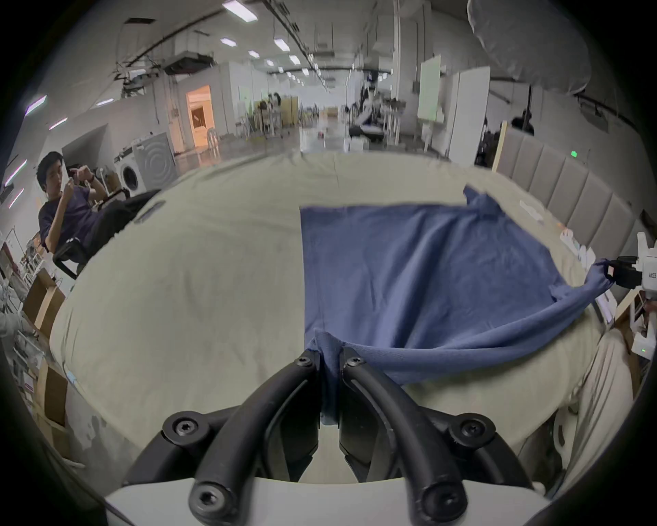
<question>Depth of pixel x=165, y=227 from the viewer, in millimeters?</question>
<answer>412mm.</answer>
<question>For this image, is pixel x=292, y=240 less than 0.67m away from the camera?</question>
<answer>yes</answer>
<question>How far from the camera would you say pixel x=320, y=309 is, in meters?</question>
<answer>The camera is 0.240m from pixel x=320, y=309.</answer>
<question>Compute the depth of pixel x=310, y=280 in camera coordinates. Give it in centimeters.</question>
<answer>I'd say 27.4cm.</answer>
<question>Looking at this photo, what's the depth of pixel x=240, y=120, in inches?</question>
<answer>About 190.6in from the camera.</answer>
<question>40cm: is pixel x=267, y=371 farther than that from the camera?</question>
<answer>no</answer>
